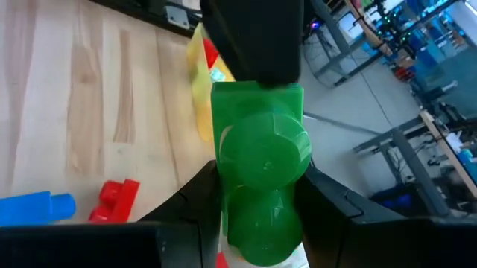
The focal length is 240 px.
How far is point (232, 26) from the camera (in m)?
0.066
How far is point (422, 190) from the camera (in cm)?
211.7
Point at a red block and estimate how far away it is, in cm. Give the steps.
Pixel: (112, 212)
Opposite edges: (99, 196), (131, 207)
Apparent span = sqrt((131 - 99)^2 + (207 - 196)^2) = 34 px
True span: about 3.9 cm
Distance = focal length * true span / apparent span = 240 * 3.9 / 34 = 27.5 cm
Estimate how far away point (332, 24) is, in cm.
299.0
